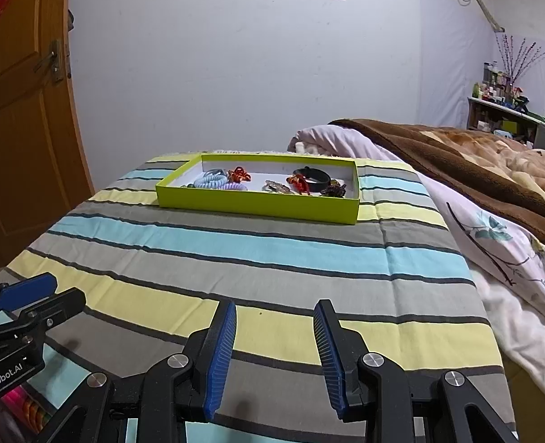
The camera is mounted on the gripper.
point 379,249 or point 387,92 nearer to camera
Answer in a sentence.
Looking at point 379,249 and point 387,92, the camera sits closer to point 379,249.
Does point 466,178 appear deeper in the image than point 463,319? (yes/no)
Yes.
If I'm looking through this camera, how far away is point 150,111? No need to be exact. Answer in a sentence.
From the viewpoint of this photo, point 150,111 is 49 in away.
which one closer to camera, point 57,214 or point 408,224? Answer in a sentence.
Out of point 57,214 and point 408,224, closest to the camera is point 408,224.
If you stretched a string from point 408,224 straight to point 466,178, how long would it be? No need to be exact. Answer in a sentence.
The estimated distance from point 466,178 to point 408,224 is 17 in.
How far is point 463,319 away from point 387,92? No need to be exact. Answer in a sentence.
Taking depth into account, point 463,319 and point 387,92 are 70 in apart.
